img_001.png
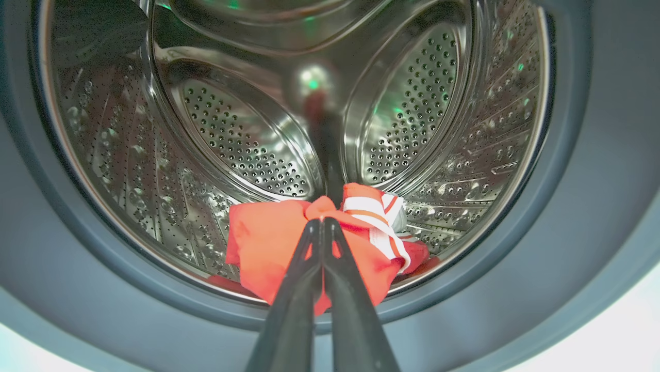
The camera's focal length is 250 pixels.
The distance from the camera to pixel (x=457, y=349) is 0.16 m.
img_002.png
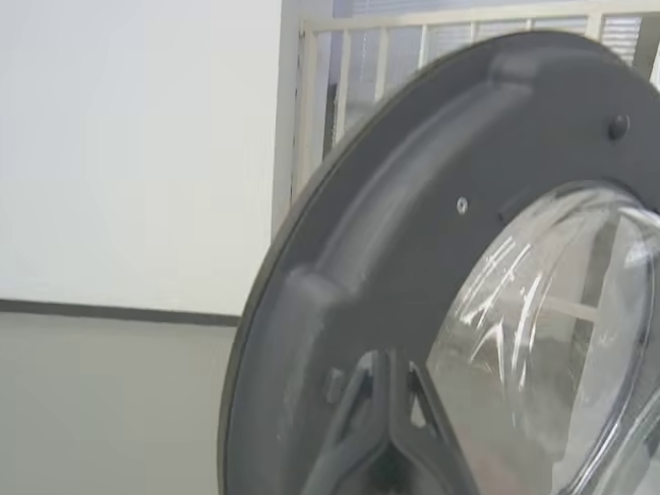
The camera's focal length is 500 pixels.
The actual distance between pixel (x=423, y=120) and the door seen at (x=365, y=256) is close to 0.07 m.
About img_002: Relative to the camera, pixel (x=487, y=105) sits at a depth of 0.22 m.
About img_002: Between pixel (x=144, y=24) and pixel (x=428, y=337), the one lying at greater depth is pixel (x=144, y=24).
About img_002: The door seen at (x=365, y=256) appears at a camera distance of 0.20 m.
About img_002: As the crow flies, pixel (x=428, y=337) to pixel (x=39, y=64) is 1.31 m.
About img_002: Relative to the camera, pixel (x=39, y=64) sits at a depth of 1.23 m.
